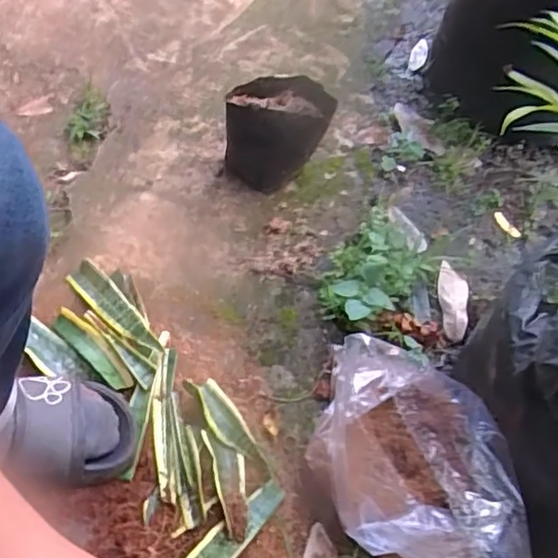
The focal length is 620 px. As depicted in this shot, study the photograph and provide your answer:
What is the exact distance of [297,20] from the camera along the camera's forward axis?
1.226 metres

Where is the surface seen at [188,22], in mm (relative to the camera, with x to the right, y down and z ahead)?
(-174, -491, 1164)

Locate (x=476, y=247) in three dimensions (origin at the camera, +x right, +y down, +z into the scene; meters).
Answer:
(0.304, -0.050, 1.003)

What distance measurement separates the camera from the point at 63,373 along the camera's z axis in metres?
0.740

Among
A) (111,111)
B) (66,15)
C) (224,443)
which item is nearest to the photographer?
(224,443)

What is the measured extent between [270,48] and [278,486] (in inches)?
31.84

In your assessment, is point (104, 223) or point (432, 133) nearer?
point (104, 223)

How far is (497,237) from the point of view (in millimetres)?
1022

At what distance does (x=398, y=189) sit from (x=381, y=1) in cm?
55.4

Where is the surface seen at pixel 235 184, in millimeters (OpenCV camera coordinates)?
(-69, -148, 958)

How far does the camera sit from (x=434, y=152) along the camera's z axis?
108.1cm

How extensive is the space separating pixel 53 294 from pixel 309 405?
36.8 cm

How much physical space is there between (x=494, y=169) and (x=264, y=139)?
17.45 inches

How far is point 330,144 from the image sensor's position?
103.7cm

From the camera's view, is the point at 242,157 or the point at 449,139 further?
the point at 449,139

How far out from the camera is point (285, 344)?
2.692 ft

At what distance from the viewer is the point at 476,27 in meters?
1.112

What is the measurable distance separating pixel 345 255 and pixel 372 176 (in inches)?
7.72

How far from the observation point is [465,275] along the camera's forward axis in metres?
0.955

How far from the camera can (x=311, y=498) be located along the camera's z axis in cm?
71.7

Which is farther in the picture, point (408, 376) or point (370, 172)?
point (370, 172)

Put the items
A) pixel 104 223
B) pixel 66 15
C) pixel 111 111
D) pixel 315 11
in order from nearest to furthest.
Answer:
pixel 104 223 < pixel 111 111 < pixel 66 15 < pixel 315 11

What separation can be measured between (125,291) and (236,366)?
18.3 cm
